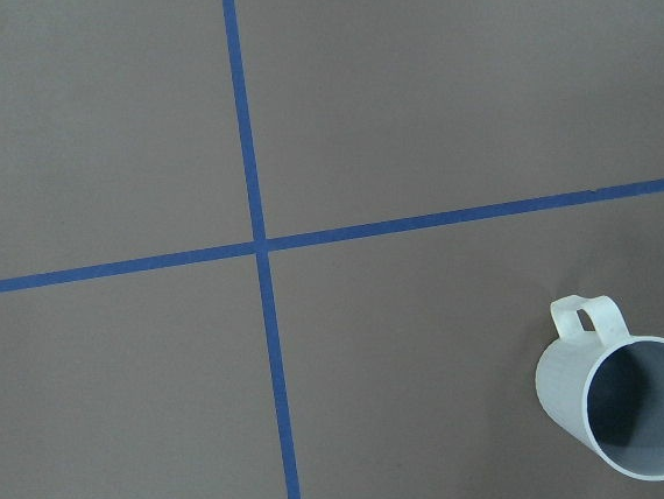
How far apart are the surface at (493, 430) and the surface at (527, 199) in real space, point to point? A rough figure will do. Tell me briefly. Best guess: 18 centimeters.
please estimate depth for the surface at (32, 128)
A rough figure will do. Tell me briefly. I'd say 45 centimeters.
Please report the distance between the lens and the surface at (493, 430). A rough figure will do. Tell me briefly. Roughly 41 centimeters from the viewpoint.
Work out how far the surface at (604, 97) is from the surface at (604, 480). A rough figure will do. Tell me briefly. That's roughly 30 centimeters.
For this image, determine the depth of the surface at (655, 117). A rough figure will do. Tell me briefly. 43 centimeters.
